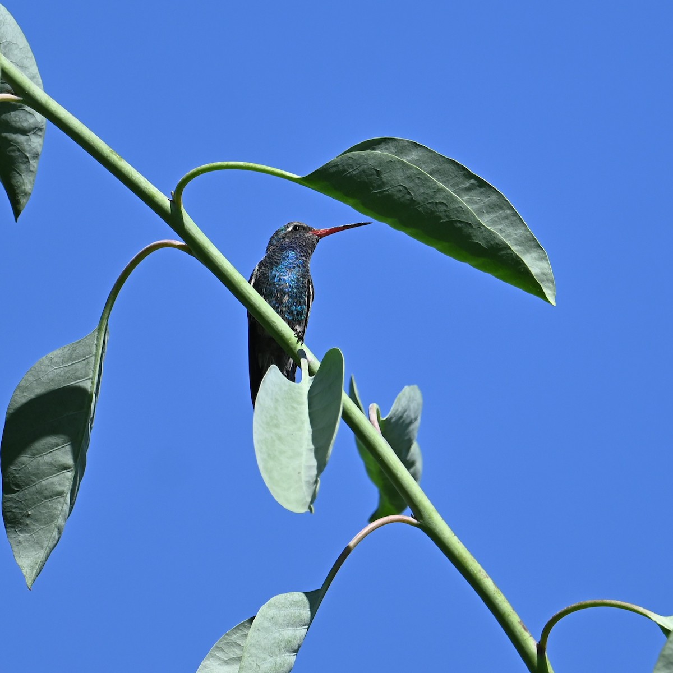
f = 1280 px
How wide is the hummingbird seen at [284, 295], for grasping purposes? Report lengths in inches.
0.8 inches
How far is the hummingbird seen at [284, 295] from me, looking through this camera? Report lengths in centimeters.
42.1 centimeters
